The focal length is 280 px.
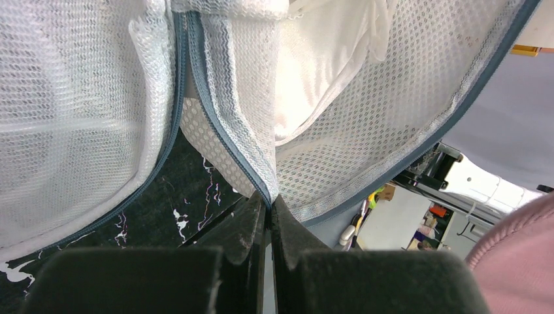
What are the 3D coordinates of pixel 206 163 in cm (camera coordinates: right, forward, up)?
(-5.4, 23.3, -0.3)

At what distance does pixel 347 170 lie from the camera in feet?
0.592

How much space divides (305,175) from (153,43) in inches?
4.64

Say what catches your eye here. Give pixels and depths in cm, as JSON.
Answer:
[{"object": "laundry bag", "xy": [85, 91], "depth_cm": 10.3}, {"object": "bra", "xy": [327, 65], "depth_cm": 19.8}]

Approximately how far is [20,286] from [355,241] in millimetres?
939

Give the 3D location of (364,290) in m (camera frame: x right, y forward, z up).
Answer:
(0.010, 0.030, -0.014)

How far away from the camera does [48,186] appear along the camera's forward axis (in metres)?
0.115

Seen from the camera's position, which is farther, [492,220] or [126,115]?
[492,220]

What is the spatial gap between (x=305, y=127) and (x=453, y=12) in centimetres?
10.6

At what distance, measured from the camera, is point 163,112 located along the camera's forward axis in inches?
4.32

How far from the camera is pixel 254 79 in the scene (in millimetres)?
103

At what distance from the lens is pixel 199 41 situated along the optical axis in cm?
9.1

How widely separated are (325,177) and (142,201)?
0.416ft

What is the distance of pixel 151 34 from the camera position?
9.0cm

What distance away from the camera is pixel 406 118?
177 mm

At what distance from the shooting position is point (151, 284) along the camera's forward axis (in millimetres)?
31

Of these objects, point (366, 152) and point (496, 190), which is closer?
point (366, 152)

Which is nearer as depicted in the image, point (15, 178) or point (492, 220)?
point (15, 178)
